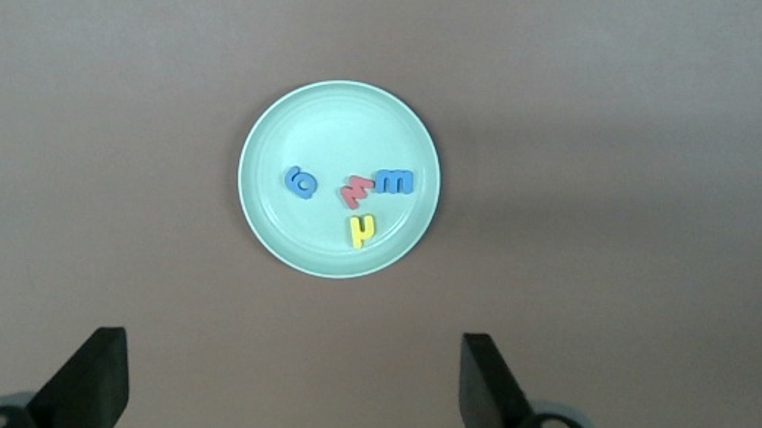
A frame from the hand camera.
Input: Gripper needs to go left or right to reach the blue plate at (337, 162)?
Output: right
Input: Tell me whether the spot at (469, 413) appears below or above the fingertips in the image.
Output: below
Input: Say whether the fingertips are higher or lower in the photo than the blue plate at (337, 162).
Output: lower
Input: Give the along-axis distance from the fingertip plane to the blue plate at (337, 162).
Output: 41.7 cm
